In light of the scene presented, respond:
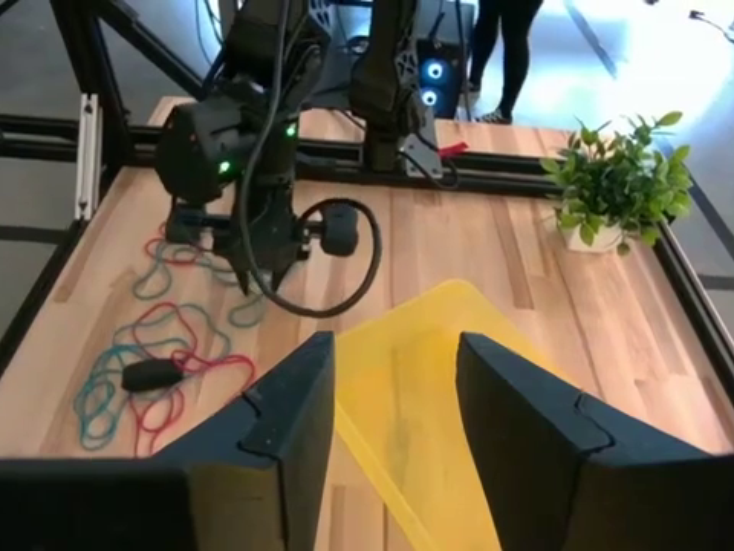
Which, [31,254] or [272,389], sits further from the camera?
[31,254]

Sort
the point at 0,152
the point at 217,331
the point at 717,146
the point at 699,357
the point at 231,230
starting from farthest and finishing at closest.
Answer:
the point at 717,146
the point at 0,152
the point at 699,357
the point at 217,331
the point at 231,230

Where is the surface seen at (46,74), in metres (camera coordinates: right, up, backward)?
(-1.568, 0.983, -2.387)

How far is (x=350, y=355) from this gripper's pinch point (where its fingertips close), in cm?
36.5

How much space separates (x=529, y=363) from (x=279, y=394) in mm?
45

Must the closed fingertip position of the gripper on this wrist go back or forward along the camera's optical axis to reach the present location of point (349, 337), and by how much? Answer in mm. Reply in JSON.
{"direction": "forward", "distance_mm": 343}

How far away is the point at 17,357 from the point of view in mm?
474

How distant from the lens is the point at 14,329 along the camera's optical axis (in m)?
0.494

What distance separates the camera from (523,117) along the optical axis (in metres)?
2.531

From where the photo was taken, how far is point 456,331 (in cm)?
54.1

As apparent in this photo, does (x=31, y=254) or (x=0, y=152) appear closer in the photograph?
(x=0, y=152)

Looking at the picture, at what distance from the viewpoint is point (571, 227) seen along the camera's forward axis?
578mm

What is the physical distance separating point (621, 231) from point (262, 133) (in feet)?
1.414

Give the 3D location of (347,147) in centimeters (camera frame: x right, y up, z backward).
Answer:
(-2.8, 18.5, -72.2)

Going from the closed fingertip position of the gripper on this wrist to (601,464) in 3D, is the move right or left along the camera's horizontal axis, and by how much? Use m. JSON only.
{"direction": "right", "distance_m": 0.018}

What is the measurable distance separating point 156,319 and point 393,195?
34.7 cm

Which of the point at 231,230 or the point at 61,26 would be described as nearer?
the point at 231,230

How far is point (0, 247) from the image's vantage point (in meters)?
1.631

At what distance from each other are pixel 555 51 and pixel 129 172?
3.158 m

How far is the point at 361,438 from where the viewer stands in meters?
0.430

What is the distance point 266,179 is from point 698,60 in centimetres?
379.9

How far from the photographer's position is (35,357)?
1.562ft

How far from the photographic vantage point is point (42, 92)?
89.76 inches

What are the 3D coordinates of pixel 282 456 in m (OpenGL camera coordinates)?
(-0.010, -0.021, -0.059)

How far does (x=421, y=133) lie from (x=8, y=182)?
6.075ft

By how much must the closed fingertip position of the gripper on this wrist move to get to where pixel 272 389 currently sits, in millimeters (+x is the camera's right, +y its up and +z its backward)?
(-24, 0, 33)

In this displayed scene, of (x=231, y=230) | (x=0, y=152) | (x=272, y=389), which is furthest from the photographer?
(x=0, y=152)
